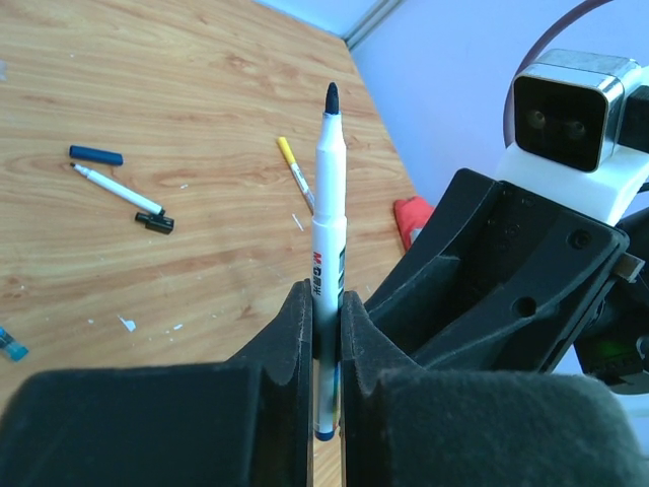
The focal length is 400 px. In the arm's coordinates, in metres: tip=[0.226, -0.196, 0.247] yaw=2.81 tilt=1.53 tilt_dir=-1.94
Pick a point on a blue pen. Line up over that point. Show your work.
Blue pen: at (14, 349)
Spot straight below the gripper: (113, 409)
Error right in the picture ≈ -0.075 m
Error up in the picture ≈ 0.023 m
Picture right, in the arm's axes = (cos(yaw), sin(yaw)) = (cos(2.81), sin(2.81)) = (-0.946, 0.326)
Picture up, in the arm's axes = (-sin(yaw), cos(yaw)) = (-0.326, -0.946)
Move = error right · picture right + error up · picture up = -0.075 · (-0.946, 0.326) + 0.023 · (-0.326, -0.946) = (0.063, -0.046) m
New position = tip + move = (0.226, -0.196) + (0.063, -0.046) = (0.289, -0.242) m
Length of the move = √(0.063² + (-0.046)²) = 0.078 m
Lined up already (within 0.02 m)? 0.078 ≥ 0.02, so no
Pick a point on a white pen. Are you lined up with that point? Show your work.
White pen: at (330, 220)
Spot straight below the gripper: (113, 409)
Error right in the picture ≈ -0.033 m (measured parallel to the ground, though from here the point appears right of the landing spot)
Error up in the picture ≈ -0.005 m (measured parallel to the ground, though from here the point appears above the landing spot)
Picture right, in the arm's axes = (cos(yaw), sin(yaw)) = (cos(2.81), sin(2.81)) = (-0.946, 0.326)
Picture up, in the arm's axes = (-sin(yaw), cos(yaw)) = (-0.326, -0.946)
Move = error right · picture right + error up · picture up = -0.033 · (-0.946, 0.326) + (-0.005) · (-0.326, -0.946) = (0.033, -0.006) m
New position = tip + move = (0.226, -0.196) + (0.033, -0.006) = (0.259, -0.202) m
Length of the move = √(0.033² + (-0.006)²) = 0.034 m
Lined up (within 0.02 m)? 0.034 ≥ 0.02, so no
